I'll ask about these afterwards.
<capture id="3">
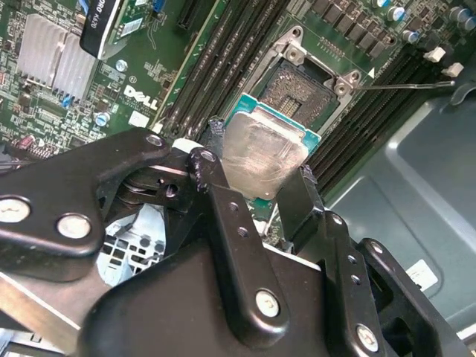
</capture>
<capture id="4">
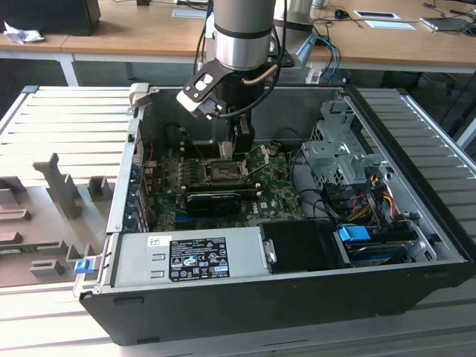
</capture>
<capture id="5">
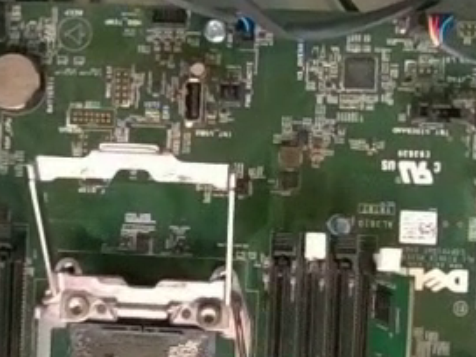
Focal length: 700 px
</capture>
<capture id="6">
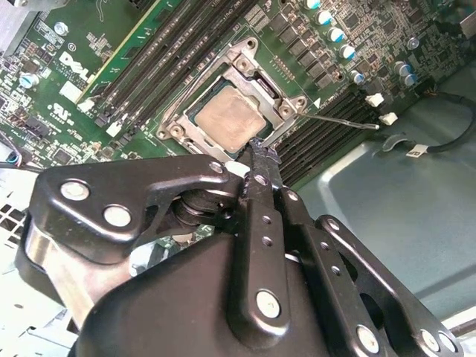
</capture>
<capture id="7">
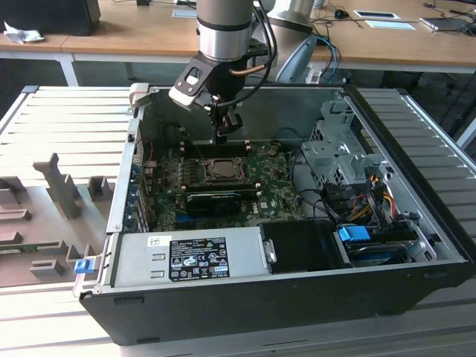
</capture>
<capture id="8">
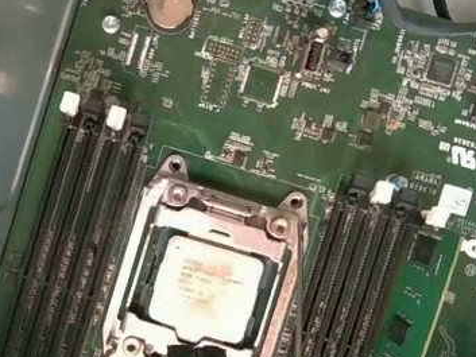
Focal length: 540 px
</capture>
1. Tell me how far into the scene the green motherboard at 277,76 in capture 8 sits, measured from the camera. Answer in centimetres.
24.0 cm
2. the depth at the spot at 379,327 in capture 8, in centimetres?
24.3 cm
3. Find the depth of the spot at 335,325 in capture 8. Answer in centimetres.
24.2 cm
